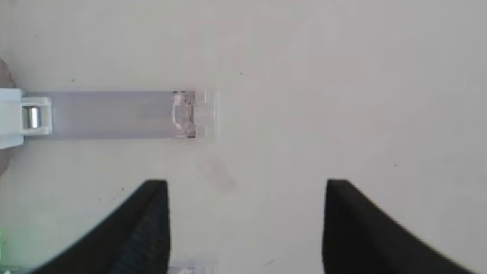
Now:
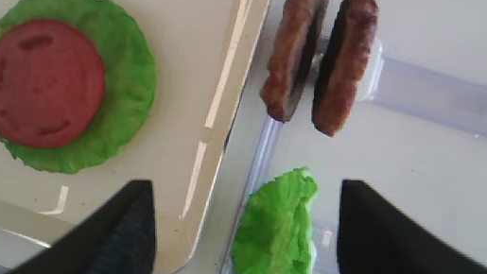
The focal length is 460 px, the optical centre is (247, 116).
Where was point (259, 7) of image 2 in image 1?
out of view
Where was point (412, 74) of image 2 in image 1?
[89, 99]
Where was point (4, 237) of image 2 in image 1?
out of view
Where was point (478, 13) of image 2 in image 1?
[131, 27]
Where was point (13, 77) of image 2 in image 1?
out of view
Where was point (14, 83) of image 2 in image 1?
out of view
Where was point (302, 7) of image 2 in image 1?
out of view
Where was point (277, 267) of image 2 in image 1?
out of view
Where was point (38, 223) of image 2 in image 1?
out of view
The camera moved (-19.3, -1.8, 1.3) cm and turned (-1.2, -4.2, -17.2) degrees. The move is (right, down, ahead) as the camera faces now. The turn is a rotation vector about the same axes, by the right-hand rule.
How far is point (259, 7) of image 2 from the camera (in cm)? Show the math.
Same point in image 1: out of view, so can't triangulate
Estimated depth ≈ 32.4 cm
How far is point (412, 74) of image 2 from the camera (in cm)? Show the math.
Same point in image 1: (89, 99)
Lens distortion: small
With the camera's turn undone = (89, 99) rotated by (1.2, 4.2, 17.2) degrees = (138, 50)
Disparity in x = 138 − 412 = -274 px
Pixels from centre = 138 − 247 = -109 px
Depth = (focal length × move right − pixels from centre × move ahead) ÷ disparity = (460 × (-19.3) − (-109) × 1.3) ÷ (-274) = (-8878 − (-141.7)) ÷ (-274) = -8736.3 ÷ (-274) = 31.9 cm
